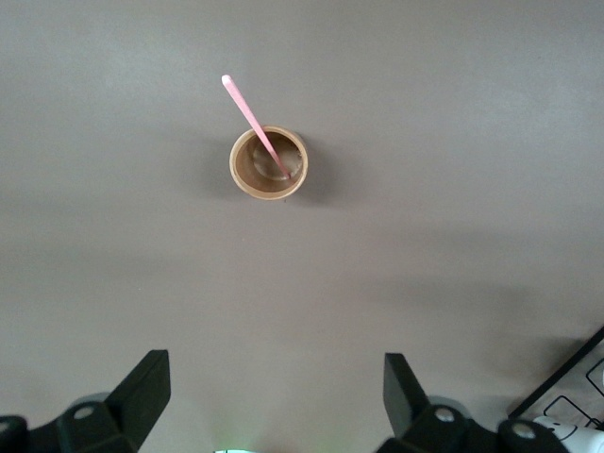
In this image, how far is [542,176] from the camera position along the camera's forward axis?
0.51 m

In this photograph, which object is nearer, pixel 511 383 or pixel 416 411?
pixel 416 411

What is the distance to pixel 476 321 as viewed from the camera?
56.5 cm

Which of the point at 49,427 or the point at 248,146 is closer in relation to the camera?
the point at 49,427

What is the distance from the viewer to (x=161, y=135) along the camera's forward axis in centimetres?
51.0

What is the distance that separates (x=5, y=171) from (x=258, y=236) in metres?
0.38

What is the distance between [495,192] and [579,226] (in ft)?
0.45

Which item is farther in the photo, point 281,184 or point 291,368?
point 291,368

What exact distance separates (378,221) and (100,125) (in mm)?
417

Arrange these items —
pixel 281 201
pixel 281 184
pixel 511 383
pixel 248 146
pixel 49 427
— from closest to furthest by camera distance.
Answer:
1. pixel 49 427
2. pixel 248 146
3. pixel 281 184
4. pixel 281 201
5. pixel 511 383

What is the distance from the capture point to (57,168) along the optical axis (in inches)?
20.76

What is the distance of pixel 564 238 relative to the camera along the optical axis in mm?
526

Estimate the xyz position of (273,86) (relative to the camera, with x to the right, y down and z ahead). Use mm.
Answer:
(-42, -190, 488)

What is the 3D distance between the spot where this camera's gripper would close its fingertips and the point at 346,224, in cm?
38.2

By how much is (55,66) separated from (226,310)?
0.42m

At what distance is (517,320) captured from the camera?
0.56 metres

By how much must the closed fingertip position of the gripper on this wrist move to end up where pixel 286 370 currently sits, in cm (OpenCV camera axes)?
(-1.9, 17.5, 43.7)

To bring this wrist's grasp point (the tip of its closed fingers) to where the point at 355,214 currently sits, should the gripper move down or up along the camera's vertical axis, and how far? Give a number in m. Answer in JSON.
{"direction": "up", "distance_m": 0.079}

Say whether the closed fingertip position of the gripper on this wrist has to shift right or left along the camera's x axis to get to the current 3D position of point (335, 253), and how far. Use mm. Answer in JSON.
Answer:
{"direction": "right", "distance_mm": 57}

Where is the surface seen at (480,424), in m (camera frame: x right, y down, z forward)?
(0.300, 0.334, 0.614)

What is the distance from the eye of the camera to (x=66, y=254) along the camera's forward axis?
22.12 inches

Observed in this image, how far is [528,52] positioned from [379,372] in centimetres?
50.8

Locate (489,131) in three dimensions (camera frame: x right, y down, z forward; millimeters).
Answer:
(251, -131, 492)

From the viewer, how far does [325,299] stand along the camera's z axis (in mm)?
565

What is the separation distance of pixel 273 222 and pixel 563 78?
432 millimetres

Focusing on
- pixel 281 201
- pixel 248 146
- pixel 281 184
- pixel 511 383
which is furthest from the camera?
pixel 511 383

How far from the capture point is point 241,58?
0.48 m
